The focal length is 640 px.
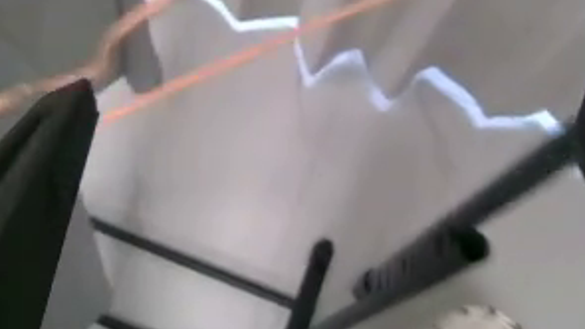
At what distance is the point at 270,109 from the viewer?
1281 millimetres

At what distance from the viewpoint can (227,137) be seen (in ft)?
4.084

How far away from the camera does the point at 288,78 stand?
4.310 ft

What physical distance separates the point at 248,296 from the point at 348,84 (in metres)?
0.479

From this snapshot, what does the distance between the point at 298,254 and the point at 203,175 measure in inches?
9.06

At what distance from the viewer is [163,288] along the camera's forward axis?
1132 mm

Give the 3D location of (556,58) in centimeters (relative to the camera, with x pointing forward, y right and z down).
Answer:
(113.6, 47.2, -19.2)

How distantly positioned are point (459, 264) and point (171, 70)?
927 mm

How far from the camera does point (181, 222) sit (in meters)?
1.173

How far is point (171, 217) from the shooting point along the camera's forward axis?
1.175 metres

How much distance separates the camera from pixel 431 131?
1330 millimetres

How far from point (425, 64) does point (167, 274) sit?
0.629 meters

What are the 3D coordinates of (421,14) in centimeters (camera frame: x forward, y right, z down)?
(111.4, 22.7, -26.6)

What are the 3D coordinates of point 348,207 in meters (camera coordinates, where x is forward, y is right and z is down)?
(1.240, 0.106, 0.078)

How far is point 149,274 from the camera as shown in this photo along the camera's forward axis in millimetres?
1135

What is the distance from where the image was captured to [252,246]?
1.182 metres

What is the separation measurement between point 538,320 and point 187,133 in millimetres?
753

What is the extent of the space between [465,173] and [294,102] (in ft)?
1.233
